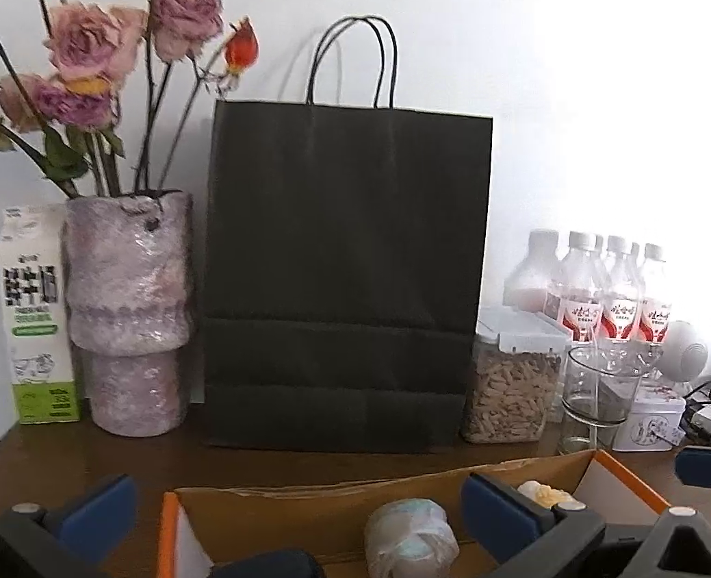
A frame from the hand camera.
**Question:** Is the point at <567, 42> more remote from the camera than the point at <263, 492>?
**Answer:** Yes

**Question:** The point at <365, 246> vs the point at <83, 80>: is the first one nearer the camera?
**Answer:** No

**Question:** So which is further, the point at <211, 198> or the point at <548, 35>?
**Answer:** The point at <548, 35>

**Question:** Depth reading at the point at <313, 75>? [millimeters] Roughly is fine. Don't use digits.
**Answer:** Four hundred eighty-nine millimetres

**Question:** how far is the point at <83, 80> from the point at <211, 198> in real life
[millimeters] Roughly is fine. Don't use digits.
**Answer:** One hundred sixty-one millimetres

